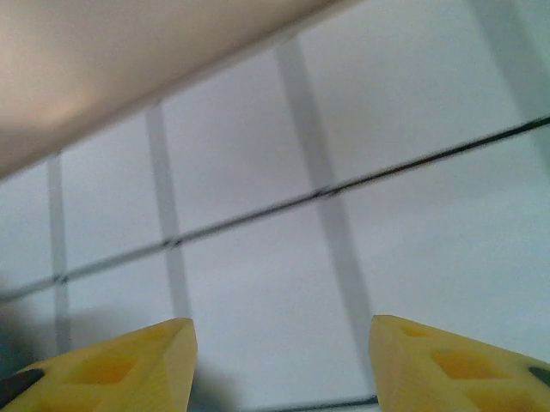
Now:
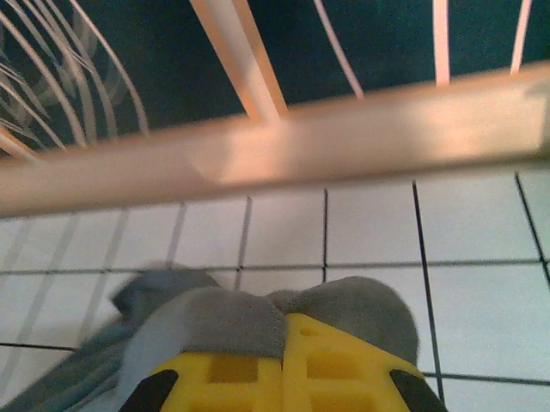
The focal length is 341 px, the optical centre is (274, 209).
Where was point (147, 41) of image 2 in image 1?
out of view
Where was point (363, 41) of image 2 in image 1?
out of view
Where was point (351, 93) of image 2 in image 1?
out of view
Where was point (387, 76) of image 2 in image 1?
out of view
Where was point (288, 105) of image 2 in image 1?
out of view
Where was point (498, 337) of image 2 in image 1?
[482, 303]
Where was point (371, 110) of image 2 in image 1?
out of view
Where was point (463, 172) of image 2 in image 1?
out of view
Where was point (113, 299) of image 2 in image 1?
out of view
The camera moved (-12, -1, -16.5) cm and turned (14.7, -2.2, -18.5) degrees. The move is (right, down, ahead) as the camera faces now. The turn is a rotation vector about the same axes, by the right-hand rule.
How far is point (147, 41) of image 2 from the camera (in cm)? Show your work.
Match in image 1: out of view, so can't triangulate
Depth by eye ~ 29.1 cm
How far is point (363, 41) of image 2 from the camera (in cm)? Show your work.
Match in image 1: out of view, so can't triangulate
Depth by eye ~ 27.3 cm
